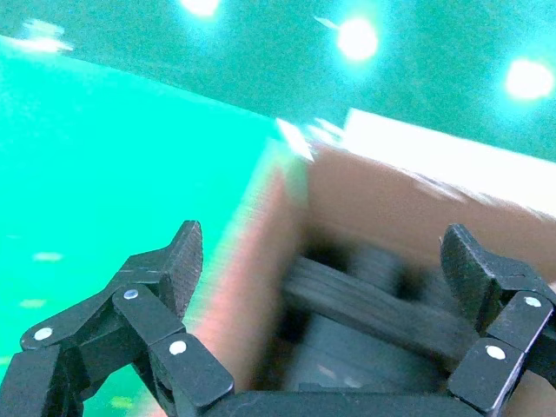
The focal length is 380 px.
Question: what is distance of the surface at 160,181 to the camera
In inches, please. Digits only.
Answer: 20

Question: Would you say the surface at 7,282 sits under 30 inches away from the camera? True or false?
Answer: True

Question: Looking at this photo, what's the depth of the surface at 263,66 in inches? Digits only.
Answer: 21

Question: Estimate the camera's range to the surface at 56,234. In inches, please. Digits only.
Answer: 20

Question: Give me the range from the camera to the surface at 213,241. In inches, please. Digits only.
Answer: 19

Question: Is the surface at 523,113 less than 8 inches from the camera? True or false?
Answer: False

Question: Please tell me the depth of the surface at 541,69 as seen from the camera. In inches, please. Digits only.
Answer: 19

Question: Give an estimate of the distance between the surface at 160,181 and the surface at 263,66. In inches, please. Digits only.
Answer: 9

